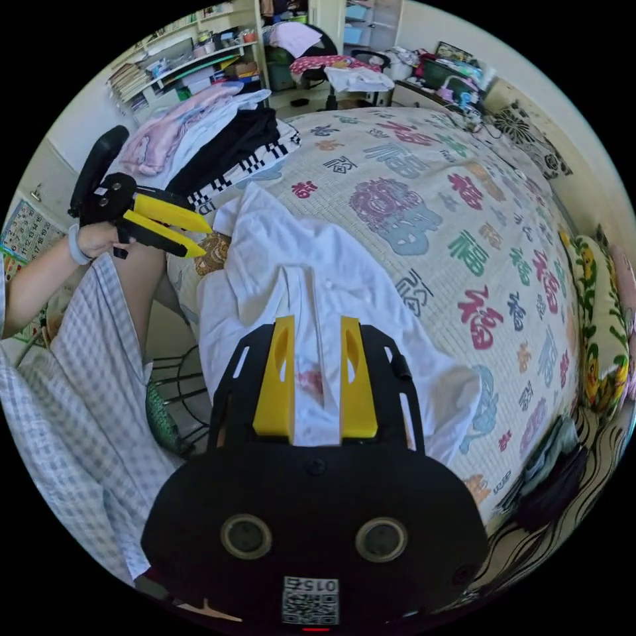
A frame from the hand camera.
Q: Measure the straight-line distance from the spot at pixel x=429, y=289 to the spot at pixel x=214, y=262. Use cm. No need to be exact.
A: Looks like 40 cm.
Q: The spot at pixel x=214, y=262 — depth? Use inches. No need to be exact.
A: Estimated at 12 in.
